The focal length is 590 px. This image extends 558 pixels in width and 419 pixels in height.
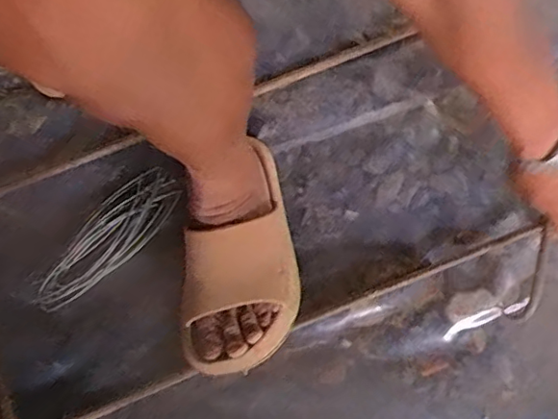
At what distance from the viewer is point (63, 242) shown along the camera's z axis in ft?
2.270

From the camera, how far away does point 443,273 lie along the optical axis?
0.642 meters

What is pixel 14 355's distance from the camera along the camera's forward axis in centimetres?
64.0

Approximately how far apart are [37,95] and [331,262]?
437mm

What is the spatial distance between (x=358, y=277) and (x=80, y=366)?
0.318 m

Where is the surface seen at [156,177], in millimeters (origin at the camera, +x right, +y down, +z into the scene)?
(-145, -38, 693)

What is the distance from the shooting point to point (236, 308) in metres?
0.587

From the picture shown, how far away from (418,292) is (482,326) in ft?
0.246

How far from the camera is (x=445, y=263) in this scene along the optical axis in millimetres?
645

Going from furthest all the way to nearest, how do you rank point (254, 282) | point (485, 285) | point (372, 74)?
point (372, 74) > point (485, 285) > point (254, 282)

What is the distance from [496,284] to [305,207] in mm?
226

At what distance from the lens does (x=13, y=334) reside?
0.652 meters

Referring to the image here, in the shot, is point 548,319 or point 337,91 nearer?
point 548,319

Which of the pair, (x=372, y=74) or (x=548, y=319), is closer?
(x=548, y=319)

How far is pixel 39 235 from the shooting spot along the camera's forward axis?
27.74 inches

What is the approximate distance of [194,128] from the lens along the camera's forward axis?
35.5 centimetres

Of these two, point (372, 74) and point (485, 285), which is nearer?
point (485, 285)

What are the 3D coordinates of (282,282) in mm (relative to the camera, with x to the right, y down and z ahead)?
(3, 73, 588)

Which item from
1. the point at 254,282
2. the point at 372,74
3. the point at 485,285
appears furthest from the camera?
the point at 372,74

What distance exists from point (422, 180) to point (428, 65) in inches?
5.48

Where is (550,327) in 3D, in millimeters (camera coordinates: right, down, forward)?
(290, 126, 626)

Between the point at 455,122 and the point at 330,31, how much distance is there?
194 mm

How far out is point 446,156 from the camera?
68.4 centimetres
